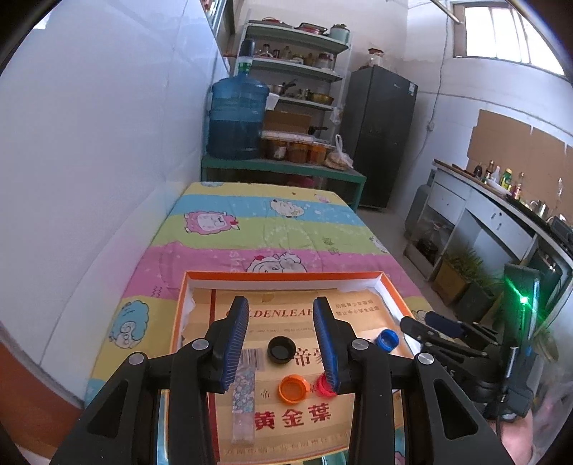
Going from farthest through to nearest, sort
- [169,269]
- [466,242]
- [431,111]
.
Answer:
[431,111] > [466,242] > [169,269]

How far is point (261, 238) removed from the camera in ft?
1.417

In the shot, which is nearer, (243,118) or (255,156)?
(243,118)

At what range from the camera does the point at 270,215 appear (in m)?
0.521

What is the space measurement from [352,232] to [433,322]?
33.1cm

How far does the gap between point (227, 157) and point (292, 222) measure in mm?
611

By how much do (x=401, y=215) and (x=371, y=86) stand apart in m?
1.396

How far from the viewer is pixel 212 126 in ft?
2.884

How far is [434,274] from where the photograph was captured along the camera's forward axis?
47.70 inches

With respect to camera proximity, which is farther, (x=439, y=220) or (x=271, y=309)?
(x=439, y=220)

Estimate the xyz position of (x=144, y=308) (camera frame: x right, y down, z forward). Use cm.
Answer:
(-18.0, 8.2, 23.9)

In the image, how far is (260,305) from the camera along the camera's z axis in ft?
0.936

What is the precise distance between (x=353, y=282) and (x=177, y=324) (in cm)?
25.9

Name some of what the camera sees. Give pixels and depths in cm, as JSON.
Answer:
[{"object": "orange cap", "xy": [294, 388], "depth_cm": 19.0}, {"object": "orange-rimmed tray", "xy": [287, 275], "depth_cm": 30.4}, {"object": "blue cap", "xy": [388, 339], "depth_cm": 25.2}, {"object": "patterned flat strip", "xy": [245, 404], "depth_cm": 15.6}, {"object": "red cap", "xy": [319, 385], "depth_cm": 19.1}, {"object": "black cap", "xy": [282, 350], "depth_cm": 22.2}]

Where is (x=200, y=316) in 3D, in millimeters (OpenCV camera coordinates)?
(-101, 89, 251)

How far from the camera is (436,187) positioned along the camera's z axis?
3.927 ft

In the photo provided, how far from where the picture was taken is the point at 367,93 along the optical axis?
5.049 ft

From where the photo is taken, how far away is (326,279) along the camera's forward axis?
32.1cm
